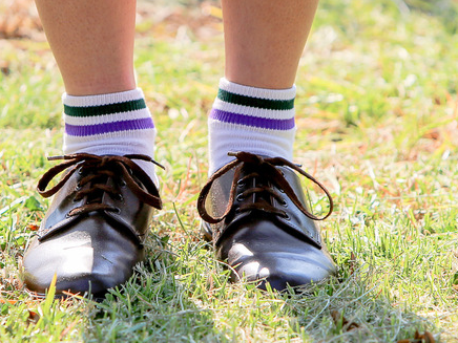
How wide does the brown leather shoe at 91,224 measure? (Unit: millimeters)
99mm
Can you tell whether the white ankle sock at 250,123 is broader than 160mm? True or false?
False
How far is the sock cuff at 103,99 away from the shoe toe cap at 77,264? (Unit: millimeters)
153mm
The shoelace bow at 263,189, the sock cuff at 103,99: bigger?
The shoelace bow
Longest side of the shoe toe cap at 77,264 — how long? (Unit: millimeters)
88mm
